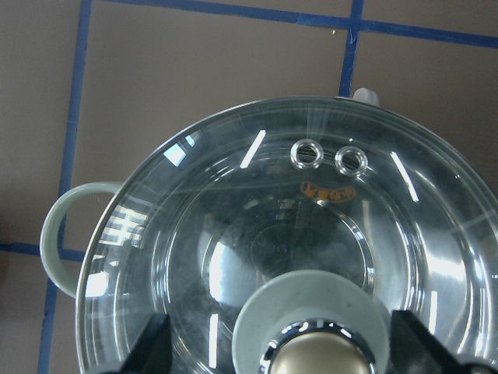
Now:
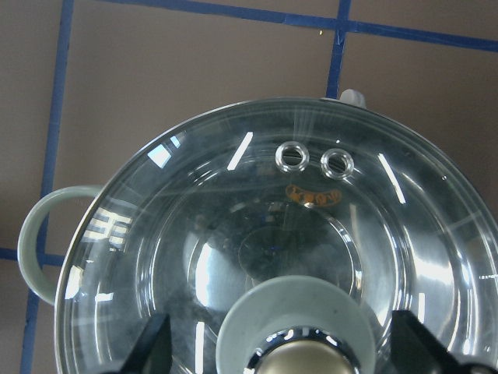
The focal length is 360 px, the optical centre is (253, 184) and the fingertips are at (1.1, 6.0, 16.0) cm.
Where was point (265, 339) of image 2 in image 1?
[280, 331]
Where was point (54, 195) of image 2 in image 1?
[74, 192]
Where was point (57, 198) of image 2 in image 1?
[77, 194]
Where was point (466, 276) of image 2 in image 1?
[479, 273]
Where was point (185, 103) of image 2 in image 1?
[201, 102]
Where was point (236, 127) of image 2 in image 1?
[249, 125]
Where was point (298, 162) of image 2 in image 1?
[312, 159]
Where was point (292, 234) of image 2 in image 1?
[304, 231]
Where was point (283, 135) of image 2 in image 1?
[297, 133]
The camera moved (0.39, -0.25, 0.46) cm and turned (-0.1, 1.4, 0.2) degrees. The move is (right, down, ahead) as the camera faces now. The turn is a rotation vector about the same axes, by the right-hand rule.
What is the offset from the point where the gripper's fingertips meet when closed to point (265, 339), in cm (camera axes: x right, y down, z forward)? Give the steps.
Same point in image 1: (280, 331)
Lens distortion: small
Corrected for the turn = (280, 331) rotated by (0.1, -1.4, -0.2) degrees = (272, 330)
Parallax in y = 330 − 339 = -9 px, too small to triangulate
Depth ≈ 14.7 cm
Right of the camera = (x − centre x) × depth ÷ focal length = (265 − 253) × 14.7 ÷ 360 = 0.5 cm
Down from the camera = (y − centre y) × depth ÷ focal length = (339 − 184) × 14.7 ÷ 360 = 6.3 cm
From the fingertips = (right, down, depth) − fingertips = (0.5, 6.3, 14.7) − (1.1, 6.0, 16.0) = (-0.6, 0.3, -1.3) cm
Would closing now pinch that exact spot? yes
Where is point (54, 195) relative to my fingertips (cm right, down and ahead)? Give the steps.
Same point in image 1: (74, 192)
Lens distortion: small
Corrected for the turn = (74, 192) rotated by (0.1, -1.4, -0.2) degrees = (63, 192)
Parallax in x = 63 − 54 = 9 px, too small to triangulate
Depth ≈ 20.3 cm
Right of the camera = (x − centre x) × depth ÷ focal length = (54 − 253) × 20.3 ÷ 360 = -11.2 cm
Down from the camera = (y − centre y) × depth ÷ focal length = (195 − 184) × 20.3 ÷ 360 = 0.6 cm
From the fingertips = (right, down, depth) − fingertips = (-11.2, 0.6, 20.3) − (1.1, 6.0, 16.0) = (-12.3, -5.4, 4.3) cm
Would closing now pinch that exact spot? no
